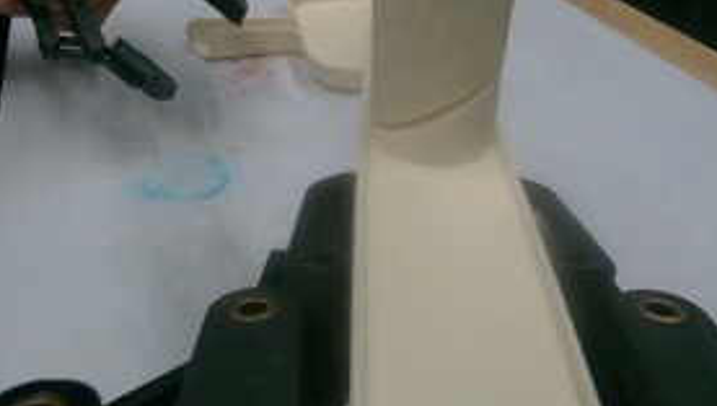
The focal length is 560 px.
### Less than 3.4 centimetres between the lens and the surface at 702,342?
No.

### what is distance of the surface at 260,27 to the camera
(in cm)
43.9 centimetres.

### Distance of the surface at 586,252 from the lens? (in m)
0.083 metres.

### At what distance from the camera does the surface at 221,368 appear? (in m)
0.062 metres.

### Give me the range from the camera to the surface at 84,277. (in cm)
26.9 centimetres.

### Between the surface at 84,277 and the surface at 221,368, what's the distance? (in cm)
23.6 centimetres.

